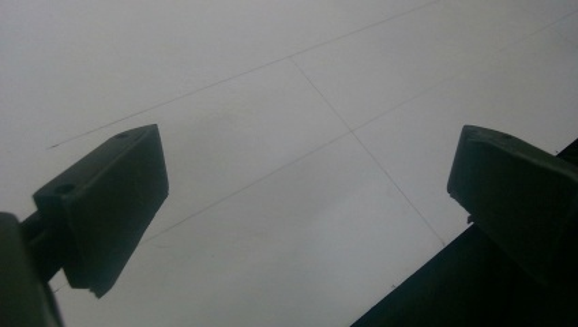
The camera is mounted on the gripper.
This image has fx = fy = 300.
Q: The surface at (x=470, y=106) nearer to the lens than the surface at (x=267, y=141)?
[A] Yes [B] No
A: B
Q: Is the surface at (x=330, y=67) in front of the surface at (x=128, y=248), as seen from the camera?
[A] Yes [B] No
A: B
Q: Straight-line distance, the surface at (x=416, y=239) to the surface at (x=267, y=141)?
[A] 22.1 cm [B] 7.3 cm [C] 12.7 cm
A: C
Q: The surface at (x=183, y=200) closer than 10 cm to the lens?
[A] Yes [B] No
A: B
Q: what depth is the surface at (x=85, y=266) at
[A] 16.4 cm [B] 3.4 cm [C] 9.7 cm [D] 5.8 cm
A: D
